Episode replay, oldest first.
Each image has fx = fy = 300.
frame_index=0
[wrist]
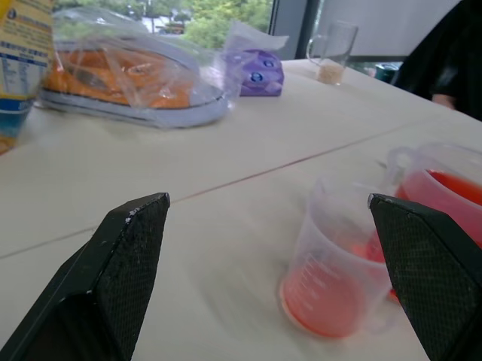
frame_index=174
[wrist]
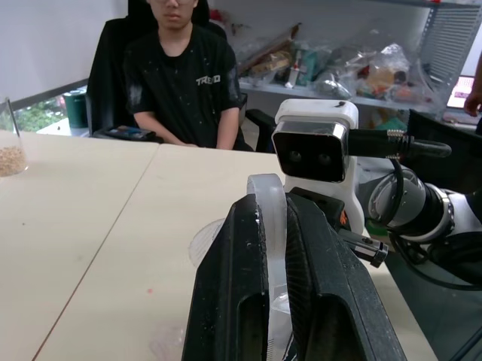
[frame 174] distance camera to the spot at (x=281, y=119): 0.18m
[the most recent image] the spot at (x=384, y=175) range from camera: 0.25m
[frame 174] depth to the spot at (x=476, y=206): 0.30m
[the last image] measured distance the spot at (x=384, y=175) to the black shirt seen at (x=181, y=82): 0.89m
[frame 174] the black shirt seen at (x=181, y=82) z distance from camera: 1.01m
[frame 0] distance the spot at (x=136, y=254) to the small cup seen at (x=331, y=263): 0.13m
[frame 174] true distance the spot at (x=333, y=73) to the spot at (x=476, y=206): 1.31m
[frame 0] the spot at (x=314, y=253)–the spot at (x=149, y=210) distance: 0.13m
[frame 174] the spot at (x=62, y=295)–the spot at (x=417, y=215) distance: 0.36m
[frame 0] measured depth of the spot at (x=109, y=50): 0.36m
